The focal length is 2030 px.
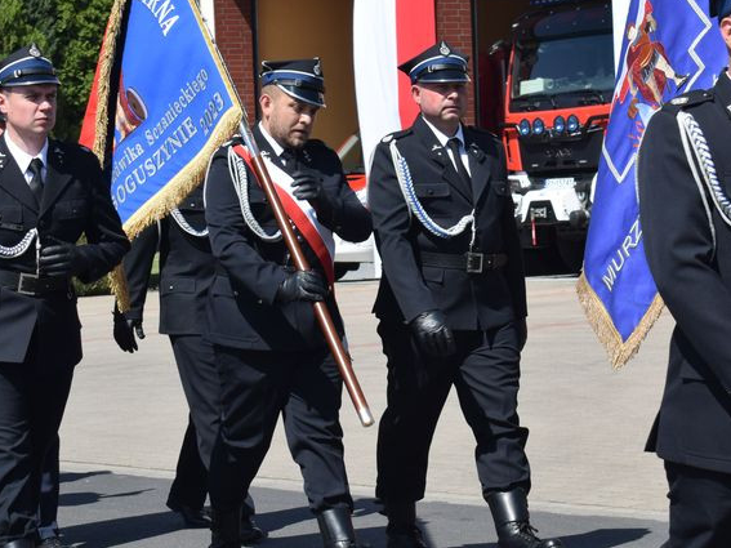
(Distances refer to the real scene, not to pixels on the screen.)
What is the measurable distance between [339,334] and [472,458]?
327 centimetres

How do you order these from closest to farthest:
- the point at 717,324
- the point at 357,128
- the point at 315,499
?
the point at 717,324, the point at 315,499, the point at 357,128

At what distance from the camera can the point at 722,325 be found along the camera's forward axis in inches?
174

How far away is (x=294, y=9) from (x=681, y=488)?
25.4 m

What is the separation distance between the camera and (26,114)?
6983 millimetres

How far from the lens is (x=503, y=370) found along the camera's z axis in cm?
745

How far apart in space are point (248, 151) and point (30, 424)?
1286 millimetres

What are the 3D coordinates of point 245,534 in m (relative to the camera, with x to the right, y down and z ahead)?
(-0.50, 1.09, 8.54)

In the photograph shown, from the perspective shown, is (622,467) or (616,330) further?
(622,467)

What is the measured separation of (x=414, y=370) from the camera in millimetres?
7539

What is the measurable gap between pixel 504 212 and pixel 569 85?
15568mm

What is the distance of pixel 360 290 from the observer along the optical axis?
79.4ft

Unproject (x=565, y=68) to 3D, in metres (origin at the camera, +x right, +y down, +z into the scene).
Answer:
(2.30, -2.36, 23.19)

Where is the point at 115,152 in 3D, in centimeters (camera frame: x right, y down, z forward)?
(-102, -49, 830)

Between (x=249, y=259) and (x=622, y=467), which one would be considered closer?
(x=249, y=259)

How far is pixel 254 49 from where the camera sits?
29235 millimetres

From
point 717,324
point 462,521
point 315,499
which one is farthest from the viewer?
point 462,521

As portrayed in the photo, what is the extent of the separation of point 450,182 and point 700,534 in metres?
3.14

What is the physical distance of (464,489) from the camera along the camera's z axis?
9.64 metres

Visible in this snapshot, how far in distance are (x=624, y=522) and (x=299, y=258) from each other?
2.06 metres

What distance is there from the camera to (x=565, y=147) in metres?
22.5

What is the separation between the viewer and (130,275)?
968cm
